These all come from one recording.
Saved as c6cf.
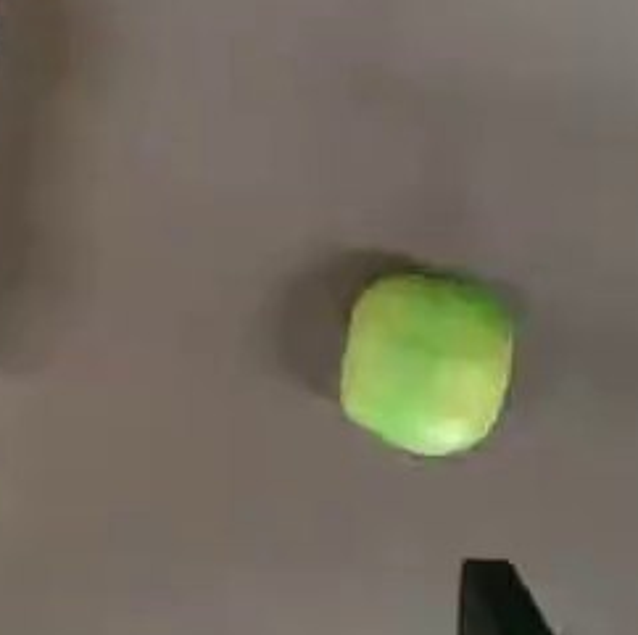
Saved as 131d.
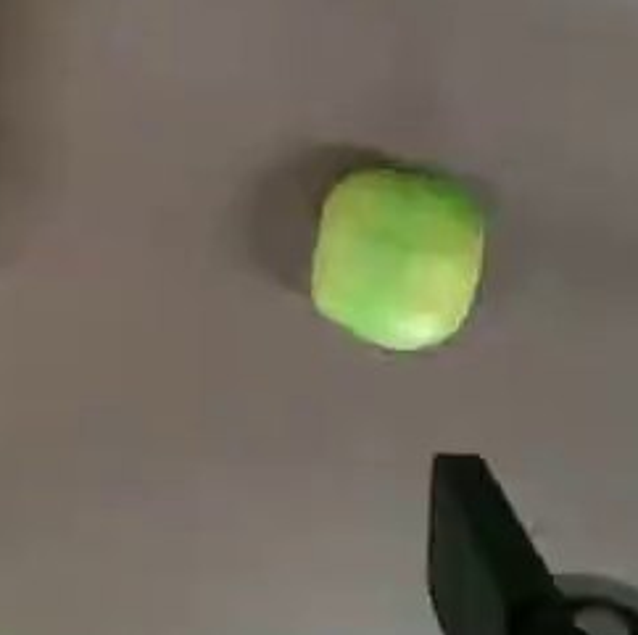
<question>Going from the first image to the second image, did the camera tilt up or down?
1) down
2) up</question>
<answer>1) down</answer>
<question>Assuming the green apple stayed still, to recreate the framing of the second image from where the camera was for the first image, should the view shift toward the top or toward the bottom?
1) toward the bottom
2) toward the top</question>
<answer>1) toward the bottom</answer>
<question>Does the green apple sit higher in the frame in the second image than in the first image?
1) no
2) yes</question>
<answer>2) yes</answer>
